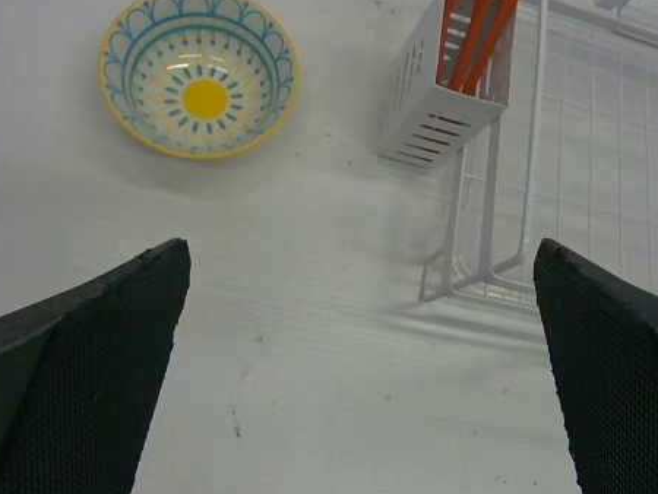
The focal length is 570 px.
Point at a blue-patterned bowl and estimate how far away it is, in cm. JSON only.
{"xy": [196, 63], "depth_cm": 39.7}
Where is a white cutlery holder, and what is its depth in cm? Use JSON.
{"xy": [430, 119], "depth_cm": 35.8}
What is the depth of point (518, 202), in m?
0.450
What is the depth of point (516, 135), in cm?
47.3
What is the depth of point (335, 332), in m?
0.376
